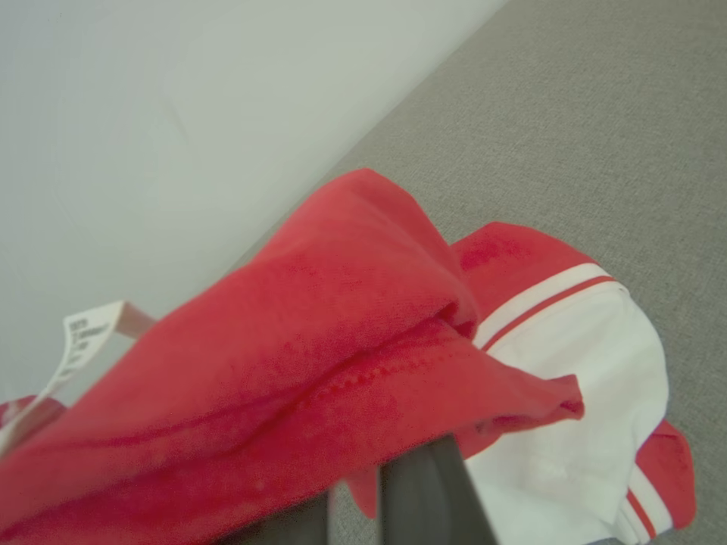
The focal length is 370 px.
Point (569, 70) is how far from the camera (centimeters)? Leave out the unit.
=> 26.4
Point (93, 111) is how far from the camera (centimeters)? Leave out the unit.
=> 29.6
Point (180, 162) is how far from the camera (centimeters)? Leave out the unit.
=> 36.7
Point (443, 159) is how far from the camera (centimeters)? Leave out the unit.
=> 25.8
Point (174, 151) is how far from the camera (centimeters)? Leave out the unit.
=> 35.7
